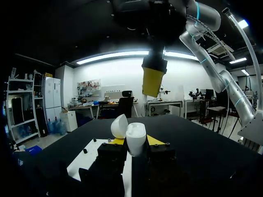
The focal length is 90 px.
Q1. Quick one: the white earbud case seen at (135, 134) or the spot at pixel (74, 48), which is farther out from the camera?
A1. spot at pixel (74, 48)

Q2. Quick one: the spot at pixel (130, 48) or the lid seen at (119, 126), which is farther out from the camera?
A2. spot at pixel (130, 48)

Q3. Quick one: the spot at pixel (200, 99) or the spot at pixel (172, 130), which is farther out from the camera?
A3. spot at pixel (200, 99)

